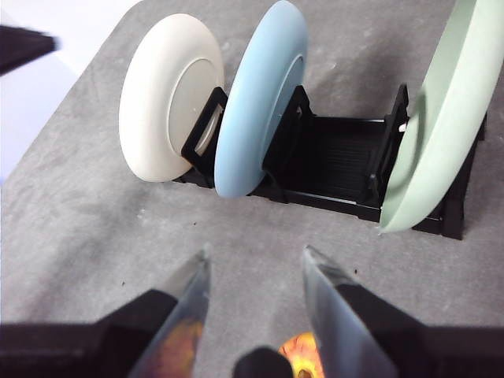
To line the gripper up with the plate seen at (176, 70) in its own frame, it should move 8 cm to the left and 5 cm up.
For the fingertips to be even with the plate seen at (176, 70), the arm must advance 27 cm.
